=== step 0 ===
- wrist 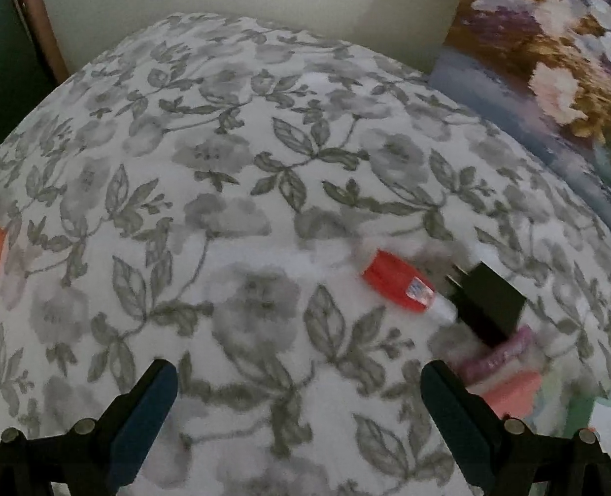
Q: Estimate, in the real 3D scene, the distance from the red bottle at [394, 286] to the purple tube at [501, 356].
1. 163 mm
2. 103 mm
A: 2.
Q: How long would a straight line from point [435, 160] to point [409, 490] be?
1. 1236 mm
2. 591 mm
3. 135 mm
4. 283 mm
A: 4.
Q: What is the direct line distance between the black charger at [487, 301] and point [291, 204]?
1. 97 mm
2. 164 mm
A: 2.
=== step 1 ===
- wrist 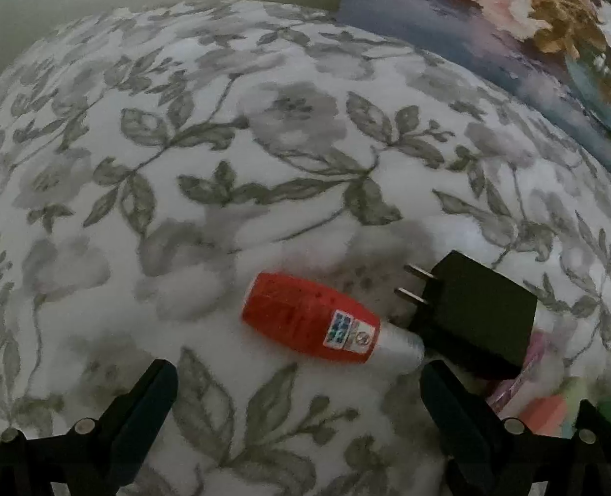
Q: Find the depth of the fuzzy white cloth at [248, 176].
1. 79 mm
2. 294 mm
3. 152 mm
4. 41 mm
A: 3.
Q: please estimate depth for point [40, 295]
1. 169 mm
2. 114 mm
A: 2.
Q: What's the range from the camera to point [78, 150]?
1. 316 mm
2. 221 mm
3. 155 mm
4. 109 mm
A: 3.
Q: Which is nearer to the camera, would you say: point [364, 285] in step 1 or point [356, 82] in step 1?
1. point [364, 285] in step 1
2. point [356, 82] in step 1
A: 1.
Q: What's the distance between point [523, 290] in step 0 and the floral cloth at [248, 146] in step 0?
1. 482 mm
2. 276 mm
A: 2.
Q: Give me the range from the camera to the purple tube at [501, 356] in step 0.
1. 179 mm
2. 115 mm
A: 1.
